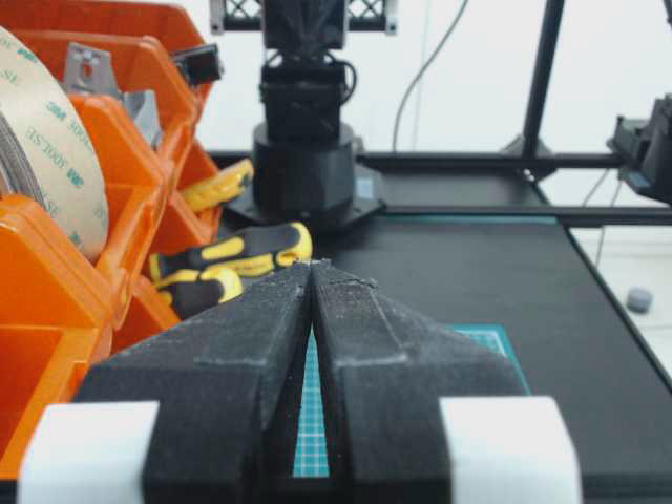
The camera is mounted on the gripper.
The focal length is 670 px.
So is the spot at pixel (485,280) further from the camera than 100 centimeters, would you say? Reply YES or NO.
NO

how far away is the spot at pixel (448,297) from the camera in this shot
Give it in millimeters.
663 millimeters

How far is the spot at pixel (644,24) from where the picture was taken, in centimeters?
182.7 centimeters

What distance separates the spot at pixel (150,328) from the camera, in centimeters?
34.3 centimeters

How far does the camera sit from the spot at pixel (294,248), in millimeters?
395 millimeters

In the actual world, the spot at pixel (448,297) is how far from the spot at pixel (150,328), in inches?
15.1 inches

